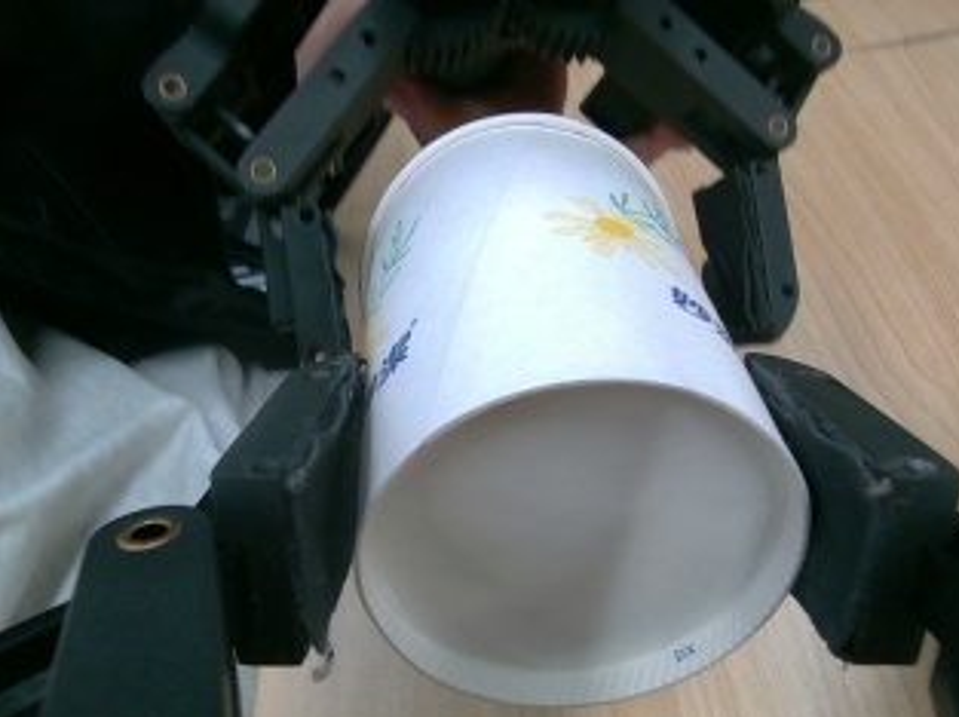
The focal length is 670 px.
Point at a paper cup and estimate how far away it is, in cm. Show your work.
Position in the image: (583, 534)
Edge pixels: (370, 503), (721, 329)
Size in pixels = √((721 - 370)² + (503 - 329)²) = 392 px
Actual size ≈ 4.6 cm
Distance = focal length × actual size / size in pixels = 670 × 4.6 / 392 = 7.9 cm
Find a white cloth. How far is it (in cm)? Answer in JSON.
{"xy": [22, 439], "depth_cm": 24.8}
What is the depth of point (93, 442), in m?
0.245
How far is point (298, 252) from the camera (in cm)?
12.7
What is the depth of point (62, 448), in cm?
24.8
